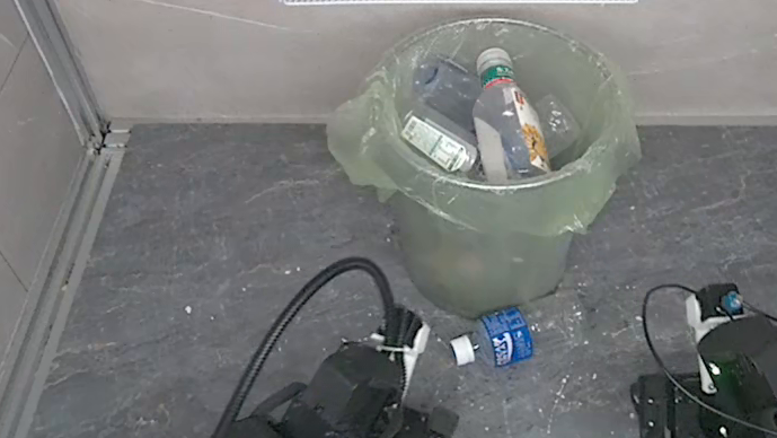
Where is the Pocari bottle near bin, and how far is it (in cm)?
(508, 338), 93.8 cm
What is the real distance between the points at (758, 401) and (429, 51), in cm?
52.4
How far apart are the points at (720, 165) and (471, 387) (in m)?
0.505
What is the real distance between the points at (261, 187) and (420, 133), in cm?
34.4
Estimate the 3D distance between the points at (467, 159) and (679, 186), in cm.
40.2
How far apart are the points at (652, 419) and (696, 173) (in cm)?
52.8
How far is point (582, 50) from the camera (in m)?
0.915
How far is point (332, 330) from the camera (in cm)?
101.2
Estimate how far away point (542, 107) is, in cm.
94.0
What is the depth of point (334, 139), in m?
0.907
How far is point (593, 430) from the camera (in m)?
0.932
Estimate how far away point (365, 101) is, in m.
0.868
